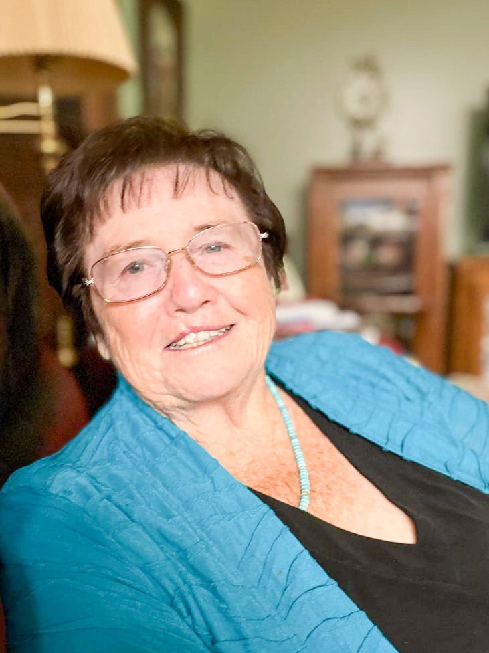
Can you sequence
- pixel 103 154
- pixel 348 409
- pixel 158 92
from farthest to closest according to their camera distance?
pixel 158 92 > pixel 348 409 > pixel 103 154

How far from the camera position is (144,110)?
111 inches

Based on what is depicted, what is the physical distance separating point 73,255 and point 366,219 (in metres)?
2.88

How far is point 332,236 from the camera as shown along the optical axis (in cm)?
350

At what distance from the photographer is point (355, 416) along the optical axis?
0.97 metres

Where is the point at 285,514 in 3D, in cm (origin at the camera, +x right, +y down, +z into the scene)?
(6, 25, 78)

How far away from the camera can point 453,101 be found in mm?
3793

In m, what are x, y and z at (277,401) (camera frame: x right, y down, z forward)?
(0.06, 0.13, 1.00)

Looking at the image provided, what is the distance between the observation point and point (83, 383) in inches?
35.7

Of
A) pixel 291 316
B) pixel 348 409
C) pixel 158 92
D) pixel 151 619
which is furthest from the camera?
pixel 158 92

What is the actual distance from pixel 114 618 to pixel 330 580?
0.25 metres

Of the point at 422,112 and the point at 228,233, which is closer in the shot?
the point at 228,233

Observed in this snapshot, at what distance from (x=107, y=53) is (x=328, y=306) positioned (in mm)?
1607

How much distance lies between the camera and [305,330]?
2.15 meters

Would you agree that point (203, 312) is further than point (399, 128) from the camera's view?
No

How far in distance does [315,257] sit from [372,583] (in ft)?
9.45

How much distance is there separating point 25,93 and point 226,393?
1399mm

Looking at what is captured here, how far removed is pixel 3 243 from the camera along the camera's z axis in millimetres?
675

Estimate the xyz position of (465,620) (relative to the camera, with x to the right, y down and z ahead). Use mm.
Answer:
(290, 387, 761)

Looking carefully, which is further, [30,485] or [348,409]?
[348,409]

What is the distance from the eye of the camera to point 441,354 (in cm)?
358

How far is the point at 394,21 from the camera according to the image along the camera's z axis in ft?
12.4

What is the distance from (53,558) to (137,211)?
1.48 ft
